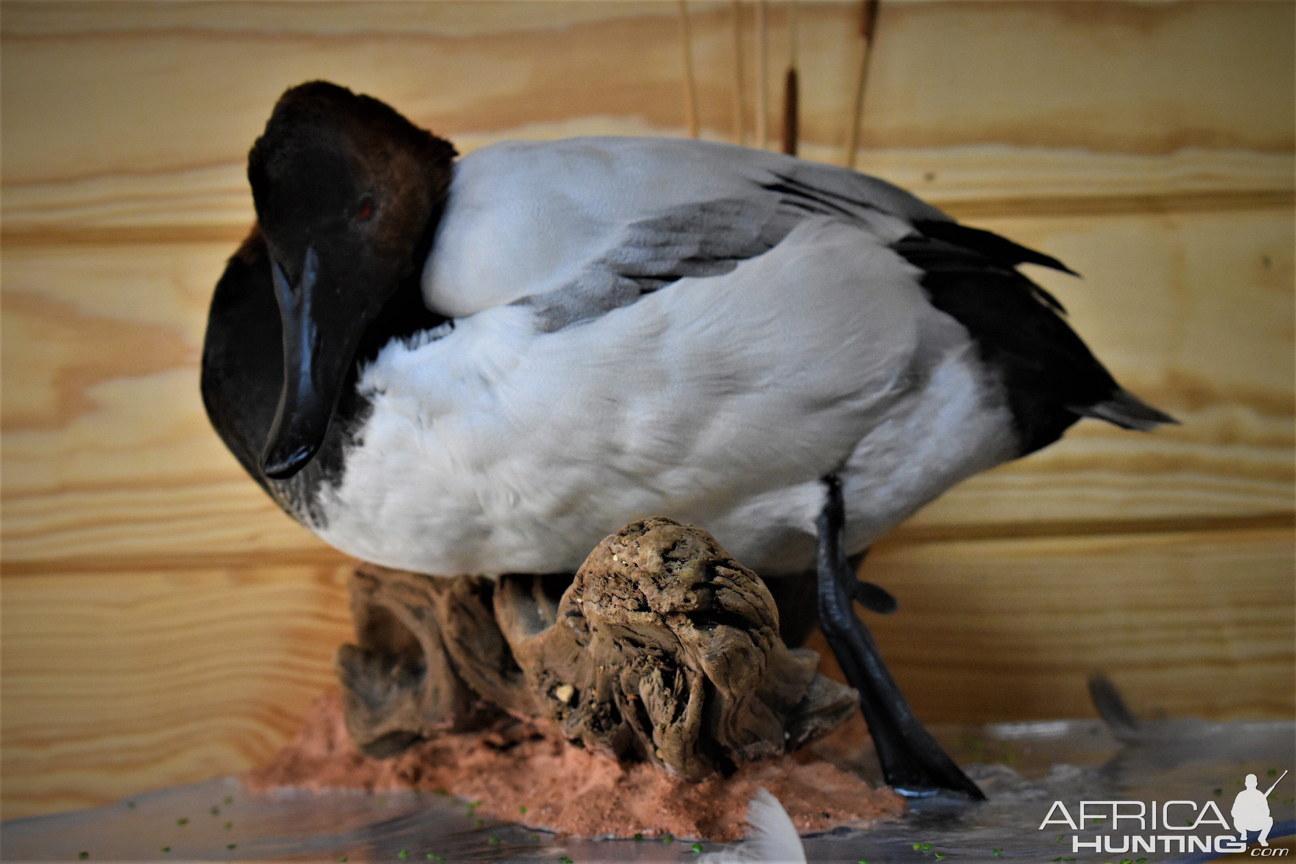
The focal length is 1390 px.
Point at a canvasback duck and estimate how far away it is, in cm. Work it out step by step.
Location: (623, 360)
Edges: (215, 295), (1168, 419)
Size in the image = sqrt((1168 - 215)**2 + (419 - 295)**2) = 961 px
Actual size ~ 35.9 cm
Depth = focal length * actual size / size in the image = 1390 * 35.9 / 961 = 51.9 cm
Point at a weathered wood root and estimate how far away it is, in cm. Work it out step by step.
Location: (594, 654)
Edges: (345, 646), (854, 693)
Size in the image = sqrt((854 - 345)**2 + (693 - 646)**2) = 511 px
Actual size ~ 18.6 cm
Depth = focal length * actual size / size in the image = 1390 * 18.6 / 511 = 50.6 cm
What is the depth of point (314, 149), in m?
0.508
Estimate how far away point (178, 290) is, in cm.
72.9
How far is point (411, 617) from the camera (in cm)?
60.8
